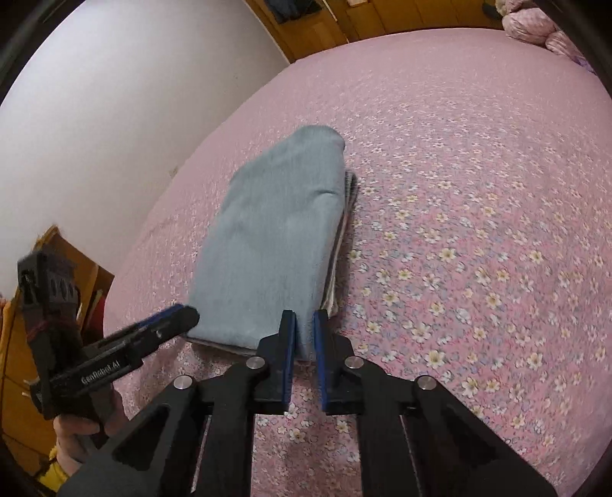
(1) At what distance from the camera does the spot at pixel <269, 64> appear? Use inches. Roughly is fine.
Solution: ~83 in
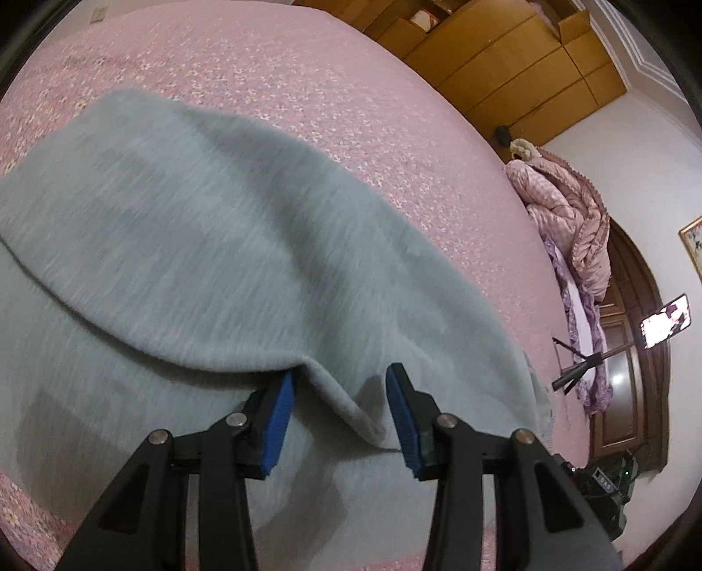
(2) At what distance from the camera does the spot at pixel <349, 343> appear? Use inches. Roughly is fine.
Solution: ~5 in
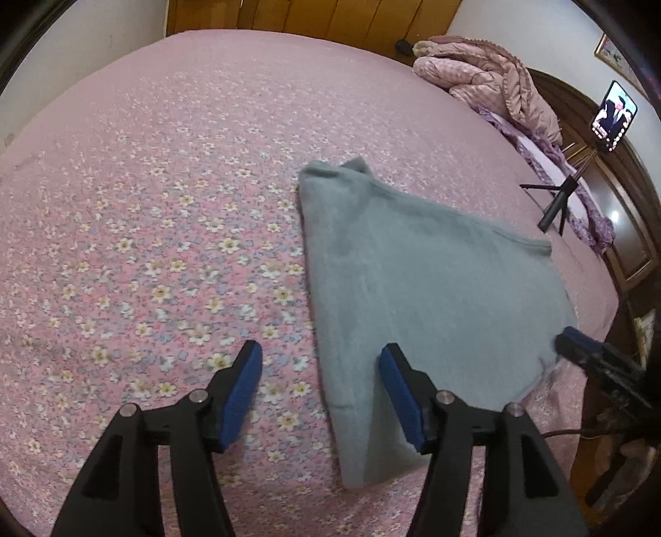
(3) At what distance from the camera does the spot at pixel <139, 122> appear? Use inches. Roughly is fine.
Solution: ~7 in
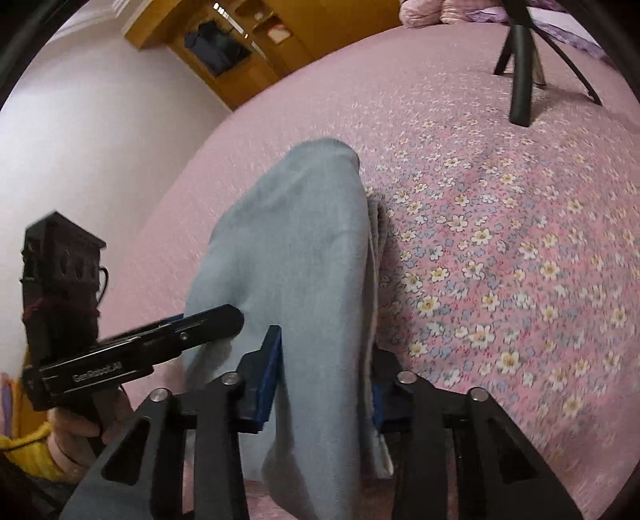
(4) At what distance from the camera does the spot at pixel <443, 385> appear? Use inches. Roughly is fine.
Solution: ~4 in
